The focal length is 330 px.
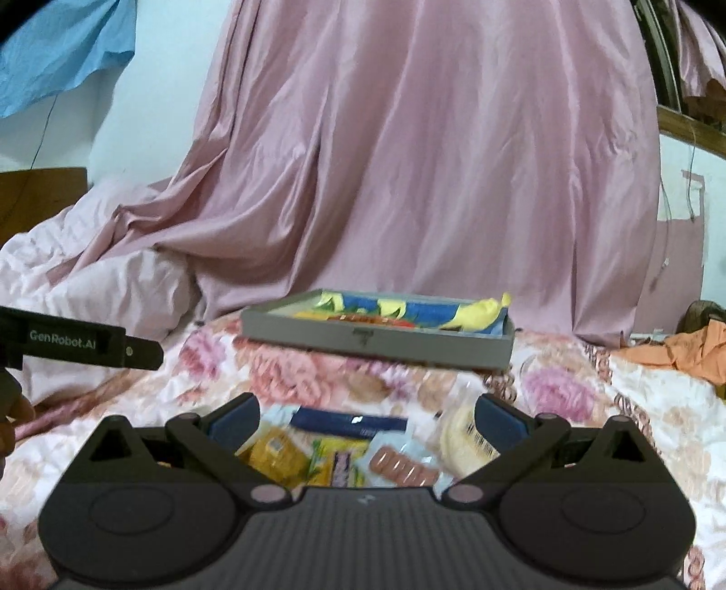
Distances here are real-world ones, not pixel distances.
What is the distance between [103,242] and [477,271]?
755mm

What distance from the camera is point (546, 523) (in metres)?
0.043

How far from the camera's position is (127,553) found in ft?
0.103

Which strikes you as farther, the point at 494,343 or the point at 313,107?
the point at 313,107

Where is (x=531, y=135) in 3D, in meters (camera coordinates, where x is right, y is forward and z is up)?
(0.319, 0.529, 0.349)

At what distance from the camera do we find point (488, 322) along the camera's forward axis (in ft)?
1.711

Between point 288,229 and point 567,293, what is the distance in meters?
0.598

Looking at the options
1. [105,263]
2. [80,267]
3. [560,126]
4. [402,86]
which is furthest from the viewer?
[402,86]

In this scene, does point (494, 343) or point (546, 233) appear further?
point (546, 233)

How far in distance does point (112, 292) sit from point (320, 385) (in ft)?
1.133

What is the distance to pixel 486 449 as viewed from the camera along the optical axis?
28.0cm

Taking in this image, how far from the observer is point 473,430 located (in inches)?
11.07

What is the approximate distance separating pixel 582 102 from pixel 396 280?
607mm

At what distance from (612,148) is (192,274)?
34.27 inches

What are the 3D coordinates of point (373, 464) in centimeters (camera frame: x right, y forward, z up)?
(0.6, 29.4, -14.1)

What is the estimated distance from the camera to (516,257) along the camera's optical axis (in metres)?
0.632

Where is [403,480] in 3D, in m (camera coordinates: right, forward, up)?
(0.032, 0.272, -0.148)

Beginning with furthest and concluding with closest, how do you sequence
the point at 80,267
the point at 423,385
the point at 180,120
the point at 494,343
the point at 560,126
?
1. the point at 180,120
2. the point at 560,126
3. the point at 80,267
4. the point at 423,385
5. the point at 494,343

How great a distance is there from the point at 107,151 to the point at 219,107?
33.51 inches

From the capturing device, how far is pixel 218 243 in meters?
0.529

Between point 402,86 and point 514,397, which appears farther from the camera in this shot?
point 402,86

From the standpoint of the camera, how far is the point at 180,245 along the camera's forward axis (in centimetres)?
49.6

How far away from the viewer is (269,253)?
23.72 inches
